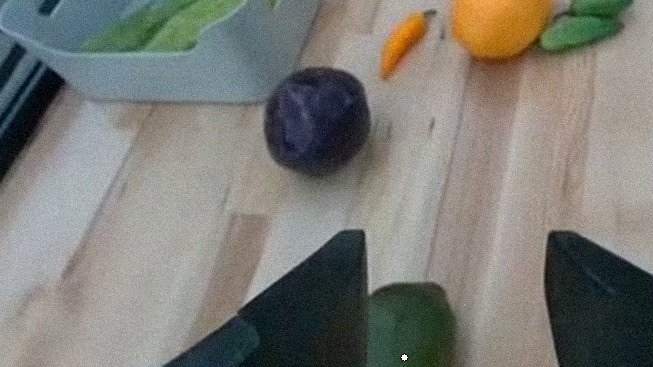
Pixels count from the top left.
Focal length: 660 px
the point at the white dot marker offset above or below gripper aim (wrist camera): 12.7cm down
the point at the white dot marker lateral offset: 0.7cm left
